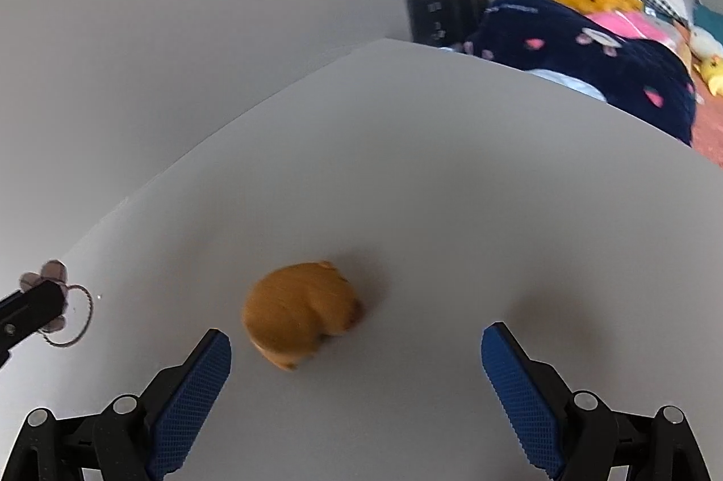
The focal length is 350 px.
[request] Check whether the width of the brown toy @ column 305, row 302 is under 10 cm. (yes/no)
[reply] yes
[request] Camera-to-brown toy @ column 305, row 302 range (cm)?
[reply] about 12.6 cm
